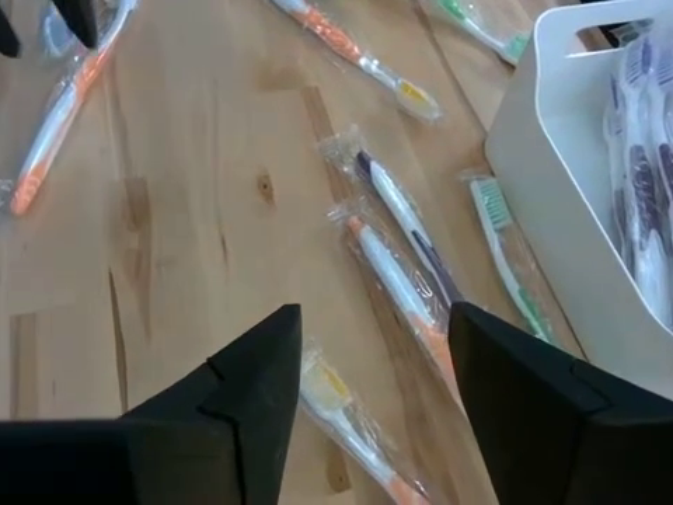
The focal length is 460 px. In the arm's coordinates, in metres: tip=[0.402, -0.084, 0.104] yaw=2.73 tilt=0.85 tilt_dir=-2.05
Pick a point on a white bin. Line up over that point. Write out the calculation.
White bin: pixel (546, 149)
Spot straight below the gripper: (350, 400)
Offset right in the picture ≈ 0.090 m
Offset up in the picture ≈ 0.108 m
Picture right, in the arm's axes = (cos(yaw), sin(yaw)) = (cos(2.73), sin(2.73)) = (-0.916, 0.400)
Picture up, in the arm's axes = (-sin(yaw), cos(yaw)) = (-0.400, -0.916)
Move = offset right × picture right + offset up × picture up = 0.090 × (-0.916, 0.400) + 0.108 × (-0.400, -0.916) = (-0.126, -0.063) m
Target = tip + move = (0.402, -0.084) + (-0.126, -0.063) = (0.276, -0.147) m
Length of the move = √((-0.126)² + (-0.063)²) = 0.141 m
Already lined up (within 0.02 m)? 0.141 ≥ 0.02, so no
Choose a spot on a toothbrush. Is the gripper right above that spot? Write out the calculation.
Toothbrush: pixel (418, 103)
Spot straight below the gripper: (350, 400)
Offset right in the picture ≈ 0.042 m
Offset up in the picture ≈ 0.173 m
Picture right, in the arm's axes = (cos(yaw), sin(yaw)) = (cos(2.73), sin(2.73)) = (-0.916, 0.400)
Picture up, in the arm's axes = (-sin(yaw), cos(yaw)) = (-0.400, -0.916)
Move = offset right × picture right + offset up × picture up = 0.042 × (-0.916, 0.400) + 0.173 × (-0.400, -0.916) = (-0.108, -0.142) m
Target = tip + move = (0.402, -0.084) + (-0.108, -0.142) = (0.294, -0.226) m
Length of the move = √((-0.108)² + (-0.142)²) = 0.178 m
Lined up (within 0.02 m)? 0.178 ≥ 0.02, so no
